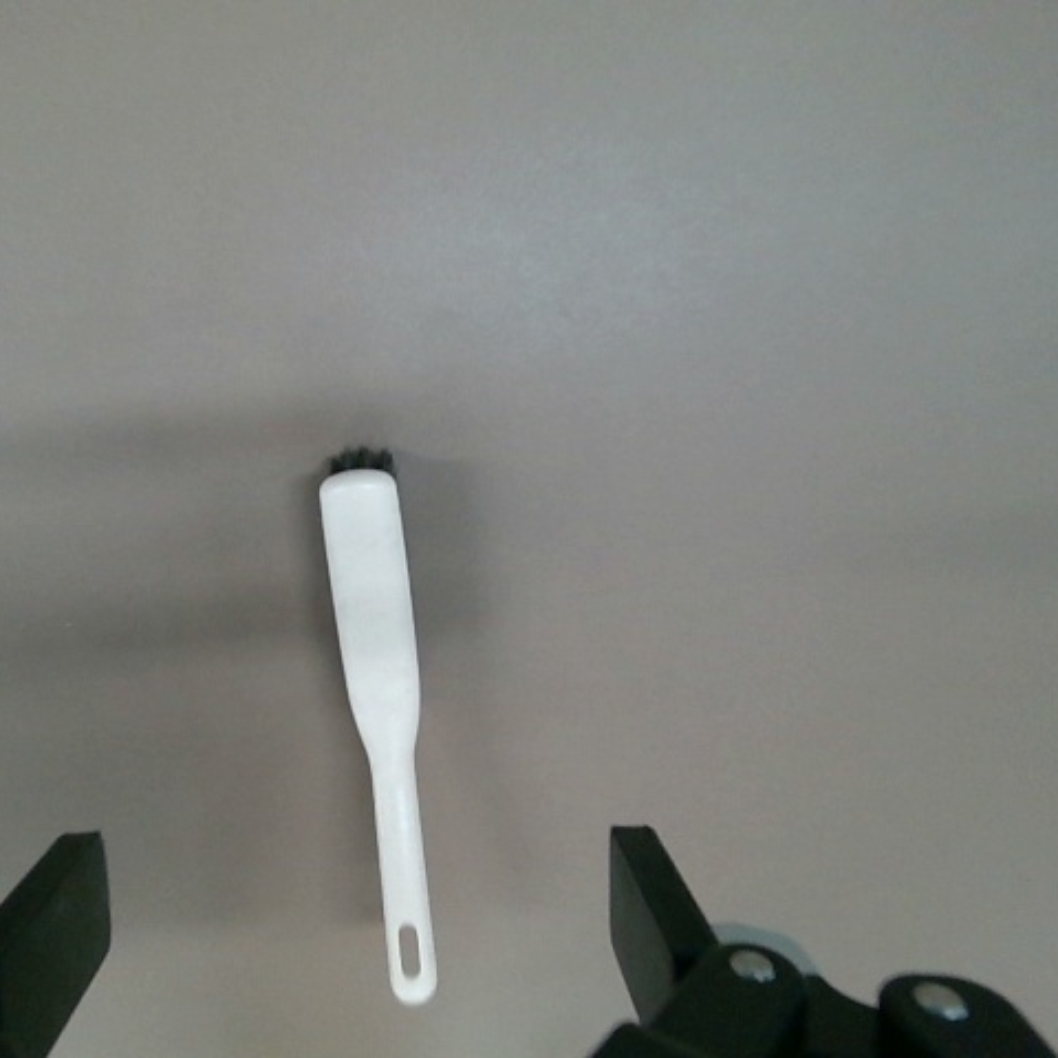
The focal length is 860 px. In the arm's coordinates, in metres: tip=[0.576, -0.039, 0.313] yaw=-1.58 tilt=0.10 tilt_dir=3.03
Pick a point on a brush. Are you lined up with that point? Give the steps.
Brush: at (362, 530)
Going straight down, the gripper lands at: (393, 538)
Offset right in the picture ≈ -0.015 m
Offset up in the picture ≈ 0.006 m
Picture right, in the arm's axes = (cos(yaw), sin(yaw)) = (cos(-1.58), sin(-1.58)) = (-0.009, -1.000)
Picture up, in the arm's axes = (-sin(yaw), cos(yaw)) = (1.000, -0.009)
Move = offset right × picture right + offset up × picture up = -0.015 × (-0.009, -1.000) + 0.006 × (1.000, -0.009) = (0.006, 0.015) m
Target = tip + move = (0.576, -0.039) + (0.006, 0.015) = (0.582, -0.024) m
Distance to move = √(0.006² + 0.015²) = 0.016 m
Lined up (within 0.02 m)? 0.016 < 0.02, so yes
